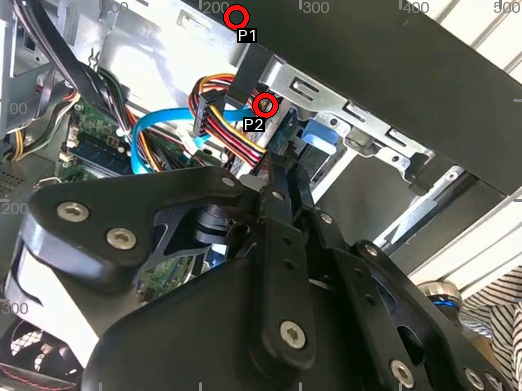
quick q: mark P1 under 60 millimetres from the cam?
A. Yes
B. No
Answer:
B.
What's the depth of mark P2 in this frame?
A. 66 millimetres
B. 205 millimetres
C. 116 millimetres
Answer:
B.
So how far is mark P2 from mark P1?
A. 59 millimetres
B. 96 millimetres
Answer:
B.
